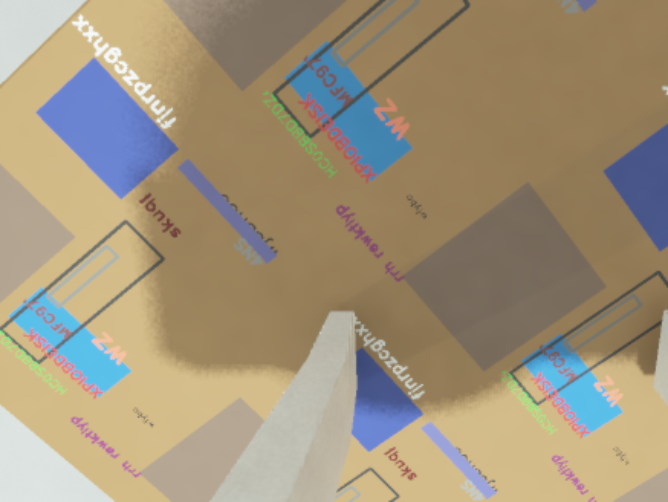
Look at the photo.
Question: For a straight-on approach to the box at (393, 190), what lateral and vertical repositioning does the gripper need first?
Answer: 2.5 cm to the left and 3.6 cm up.

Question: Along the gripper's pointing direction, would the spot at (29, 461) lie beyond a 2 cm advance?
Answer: Yes.

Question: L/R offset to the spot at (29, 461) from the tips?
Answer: 14.8 cm to the left.

